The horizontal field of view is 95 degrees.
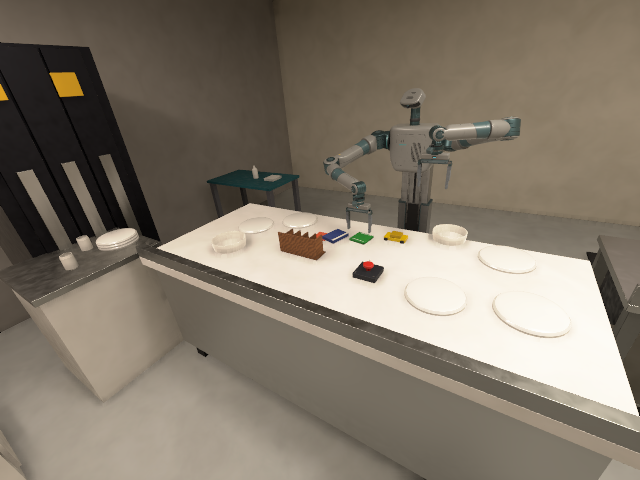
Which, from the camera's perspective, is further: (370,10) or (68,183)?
(370,10)

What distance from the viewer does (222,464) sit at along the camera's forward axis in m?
1.598

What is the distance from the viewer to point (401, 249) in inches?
66.19

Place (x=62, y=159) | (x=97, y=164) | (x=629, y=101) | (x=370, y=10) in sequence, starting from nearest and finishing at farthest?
(x=62, y=159) → (x=97, y=164) → (x=629, y=101) → (x=370, y=10)

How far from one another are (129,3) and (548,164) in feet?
16.999

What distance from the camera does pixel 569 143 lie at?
3544 mm

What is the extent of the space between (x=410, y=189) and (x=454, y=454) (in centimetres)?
165.4

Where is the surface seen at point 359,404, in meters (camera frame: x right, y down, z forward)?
(0.183, 0.763, 1.359)

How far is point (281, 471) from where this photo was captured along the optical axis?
154.7 centimetres

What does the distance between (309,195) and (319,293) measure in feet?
13.953

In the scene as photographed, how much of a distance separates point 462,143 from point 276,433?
6.591 feet

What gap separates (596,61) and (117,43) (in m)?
5.075

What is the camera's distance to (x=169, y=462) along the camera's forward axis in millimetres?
1626

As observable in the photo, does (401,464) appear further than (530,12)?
No

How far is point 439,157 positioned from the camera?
1443mm

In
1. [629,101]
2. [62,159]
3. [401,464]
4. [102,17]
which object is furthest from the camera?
[629,101]

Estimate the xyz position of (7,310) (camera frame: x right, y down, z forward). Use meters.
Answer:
(-2.892, 0.653, 2.713)

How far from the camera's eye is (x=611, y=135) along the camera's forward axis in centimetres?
332.6

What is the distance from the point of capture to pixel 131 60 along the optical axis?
3183mm

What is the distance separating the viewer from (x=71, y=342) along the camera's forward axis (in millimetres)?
1754

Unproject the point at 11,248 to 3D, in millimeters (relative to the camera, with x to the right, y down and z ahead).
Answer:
(-2412, 66, 2291)

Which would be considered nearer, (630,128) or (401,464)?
(401,464)

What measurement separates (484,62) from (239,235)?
3.768m
